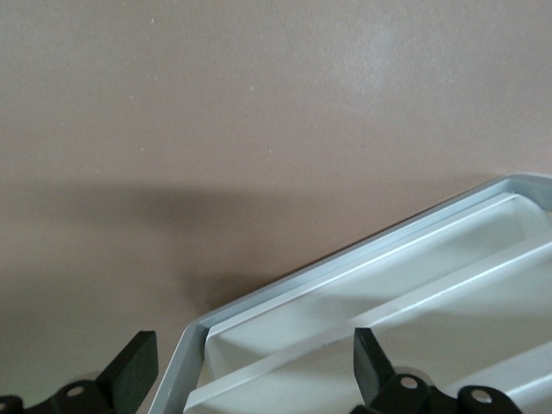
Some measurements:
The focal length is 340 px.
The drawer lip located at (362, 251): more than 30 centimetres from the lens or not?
No.
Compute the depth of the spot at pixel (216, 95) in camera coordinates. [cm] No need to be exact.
23 centimetres or so.
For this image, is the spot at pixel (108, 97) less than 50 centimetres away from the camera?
Yes.
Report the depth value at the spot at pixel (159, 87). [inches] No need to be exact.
Roughly 9 inches.
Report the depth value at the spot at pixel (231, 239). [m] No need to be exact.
Approximately 0.26 metres.
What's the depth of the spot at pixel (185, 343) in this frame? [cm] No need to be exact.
About 24 centimetres from the camera.
